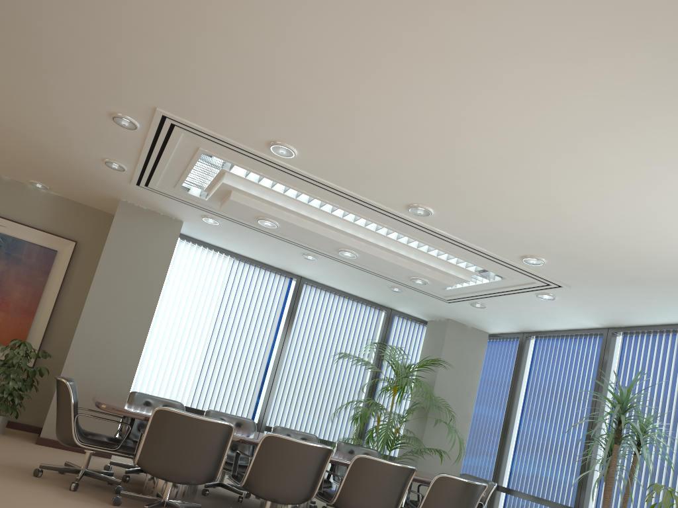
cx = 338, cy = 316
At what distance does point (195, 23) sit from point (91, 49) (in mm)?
1022

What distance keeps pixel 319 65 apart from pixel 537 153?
1507mm

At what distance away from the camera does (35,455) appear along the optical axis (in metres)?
5.92

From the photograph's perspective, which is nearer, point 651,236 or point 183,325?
point 651,236

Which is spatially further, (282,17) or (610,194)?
(610,194)

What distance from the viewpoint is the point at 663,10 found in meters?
2.46

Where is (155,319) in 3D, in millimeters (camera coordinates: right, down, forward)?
(-2505, 51, 7959)

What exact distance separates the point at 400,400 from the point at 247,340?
2550 millimetres

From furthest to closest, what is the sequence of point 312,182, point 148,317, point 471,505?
point 148,317
point 471,505
point 312,182

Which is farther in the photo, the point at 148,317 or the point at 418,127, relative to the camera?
the point at 148,317

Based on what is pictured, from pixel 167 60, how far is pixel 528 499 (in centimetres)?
671

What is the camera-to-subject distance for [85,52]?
3.97 meters

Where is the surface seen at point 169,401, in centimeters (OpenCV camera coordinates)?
(-190, 96, 655)

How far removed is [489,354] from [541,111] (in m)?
6.58

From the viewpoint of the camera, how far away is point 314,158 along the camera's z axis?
469cm

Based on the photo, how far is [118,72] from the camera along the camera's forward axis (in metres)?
4.12

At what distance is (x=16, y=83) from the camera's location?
4.72m

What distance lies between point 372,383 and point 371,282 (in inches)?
74.4

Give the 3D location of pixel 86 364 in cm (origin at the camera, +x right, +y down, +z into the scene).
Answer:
(-298, 58, 688)

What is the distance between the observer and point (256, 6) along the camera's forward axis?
3.07 meters

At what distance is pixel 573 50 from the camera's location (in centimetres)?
281

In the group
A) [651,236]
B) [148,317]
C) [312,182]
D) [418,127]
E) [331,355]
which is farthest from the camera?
[331,355]

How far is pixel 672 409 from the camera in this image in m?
6.43
